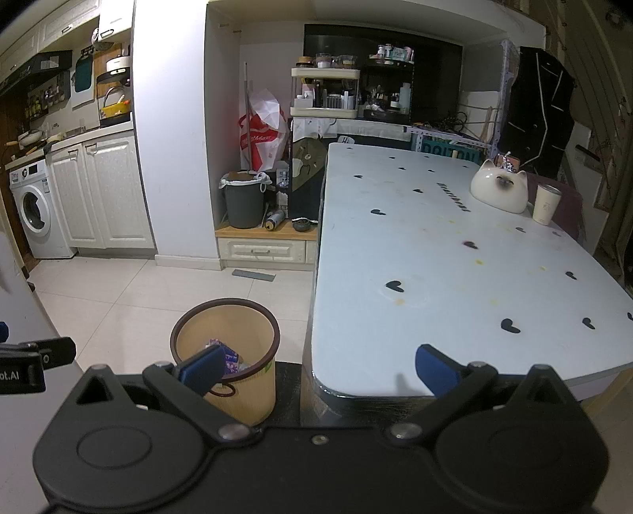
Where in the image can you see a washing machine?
[34, 210]

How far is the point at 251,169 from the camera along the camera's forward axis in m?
1.613

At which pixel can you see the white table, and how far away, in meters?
(455,257), 0.451 meters

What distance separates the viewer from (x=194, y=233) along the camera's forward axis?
1.538m

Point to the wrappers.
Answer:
(230, 356)

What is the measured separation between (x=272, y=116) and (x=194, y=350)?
117.5cm

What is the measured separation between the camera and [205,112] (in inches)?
46.11

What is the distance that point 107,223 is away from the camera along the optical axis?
5.001 feet

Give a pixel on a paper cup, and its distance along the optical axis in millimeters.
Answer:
[546, 204], 601 millimeters

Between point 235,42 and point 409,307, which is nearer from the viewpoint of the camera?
point 409,307

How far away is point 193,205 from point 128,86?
35.88 inches

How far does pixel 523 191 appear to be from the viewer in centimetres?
64.1

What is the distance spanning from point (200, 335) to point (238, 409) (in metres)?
0.206

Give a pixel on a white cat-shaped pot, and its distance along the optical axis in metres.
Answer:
(499, 190), 0.661 metres

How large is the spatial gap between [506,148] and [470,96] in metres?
0.423

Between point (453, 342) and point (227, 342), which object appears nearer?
point (453, 342)

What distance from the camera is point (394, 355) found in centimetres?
28.2

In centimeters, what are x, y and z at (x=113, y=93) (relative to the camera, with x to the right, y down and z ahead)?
(-141.3, -123.1, 132.4)

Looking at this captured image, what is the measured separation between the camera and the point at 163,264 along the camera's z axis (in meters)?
1.657

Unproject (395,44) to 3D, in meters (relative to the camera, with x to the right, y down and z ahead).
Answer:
(0.420, -1.323, 1.273)

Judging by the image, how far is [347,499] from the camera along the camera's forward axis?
0.127 feet

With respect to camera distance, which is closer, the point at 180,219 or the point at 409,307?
the point at 409,307
